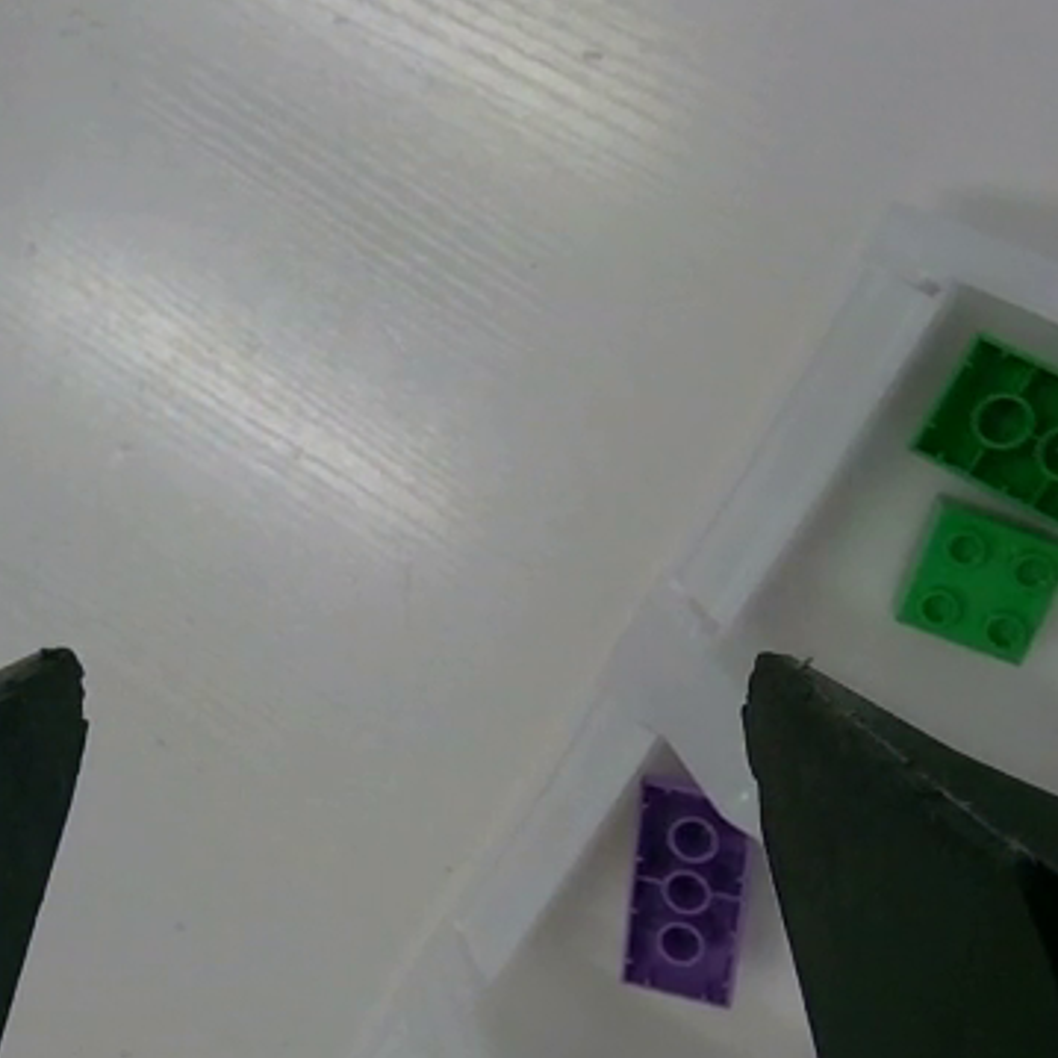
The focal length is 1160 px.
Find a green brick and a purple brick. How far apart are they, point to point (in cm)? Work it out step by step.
Green brick: pixel (1027, 428), depth ≈ 26.8 cm
Purple brick: pixel (694, 856), depth ≈ 31.4 cm
Offset across the image ≈ 13.1 cm
Depth offset = 31.4 - 26.8 = 4.6 cm
Total distance = √(offset across the image² + depth offset²) = √(13.1² + 4.6²) = 13.9 cm
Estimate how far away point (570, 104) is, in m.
0.31
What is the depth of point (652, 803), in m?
0.32
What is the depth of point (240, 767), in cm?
38.4
